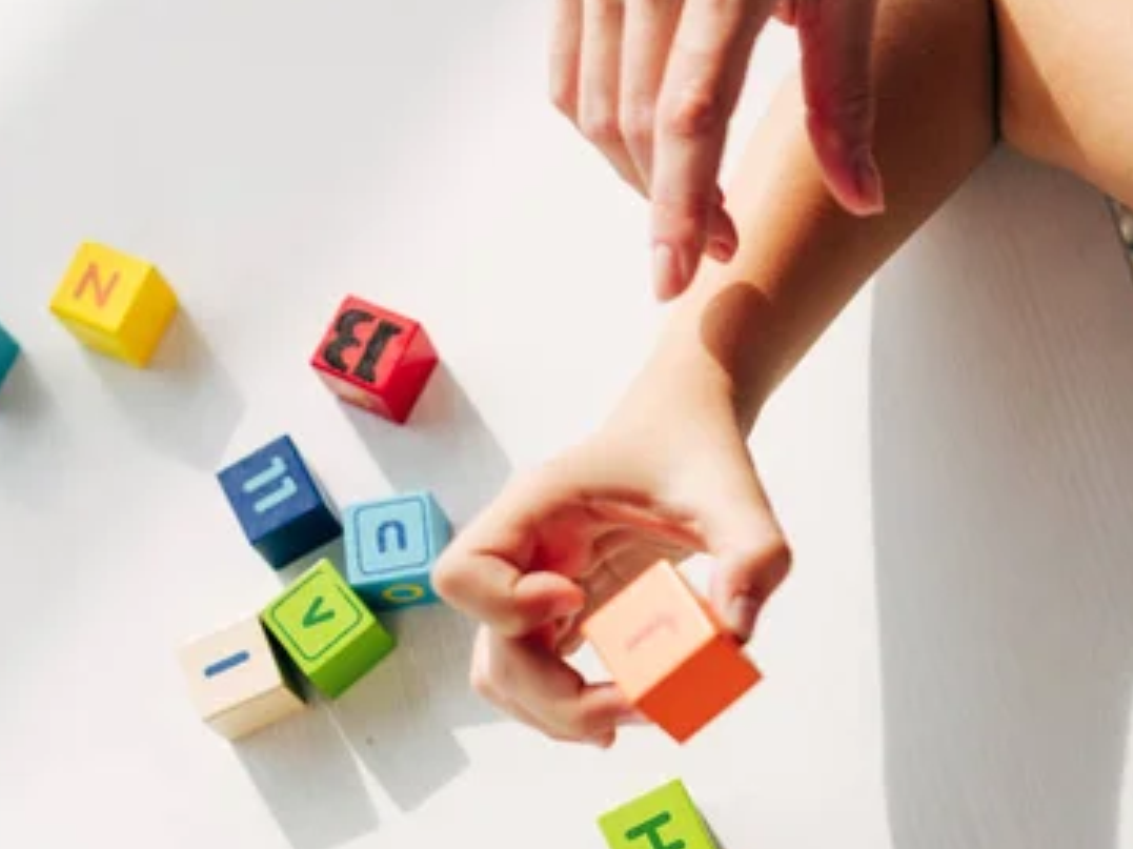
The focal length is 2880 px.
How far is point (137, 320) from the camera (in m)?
0.963
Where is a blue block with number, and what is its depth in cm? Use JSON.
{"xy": [279, 503], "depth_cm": 91.6}
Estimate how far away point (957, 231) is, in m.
0.903
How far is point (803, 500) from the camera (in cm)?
89.2
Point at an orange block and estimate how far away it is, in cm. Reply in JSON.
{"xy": [670, 651], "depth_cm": 73.4}
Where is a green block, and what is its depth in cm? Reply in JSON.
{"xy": [326, 629], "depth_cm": 90.1}
